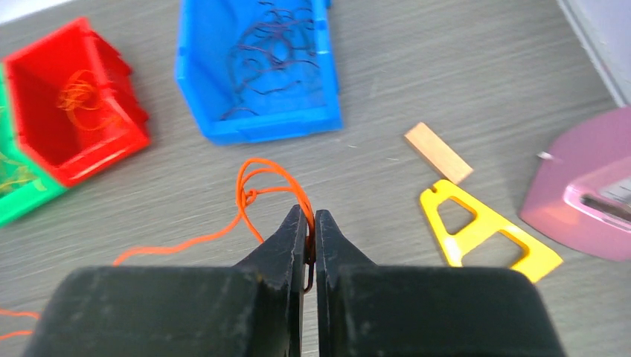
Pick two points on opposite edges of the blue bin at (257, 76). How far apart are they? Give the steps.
Actual span ≈ 15.1 cm
Edge pixels: (176, 74), (334, 64)
Span in the image = √((334 − 176)² + (74 − 64)²) = 158 px
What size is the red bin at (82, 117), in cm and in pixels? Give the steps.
Actual span ≈ 18.4 cm
Edge pixels: (39, 40), (106, 167)
Span in the image = √((106 − 39)² + (167 − 40)²) = 144 px
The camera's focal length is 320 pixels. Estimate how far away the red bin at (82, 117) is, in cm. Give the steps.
Depth = focal length × actual span ÷ span in the image = 320 × 18.4 ÷ 144 = 40.9 cm
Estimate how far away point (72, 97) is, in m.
0.45
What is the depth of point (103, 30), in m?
0.50
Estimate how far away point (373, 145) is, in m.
0.37
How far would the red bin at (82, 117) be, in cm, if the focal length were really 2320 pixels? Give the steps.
Depth = focal length × actual span ÷ span in the image = 2320 × 18.4 ÷ 144 = 296.4 cm
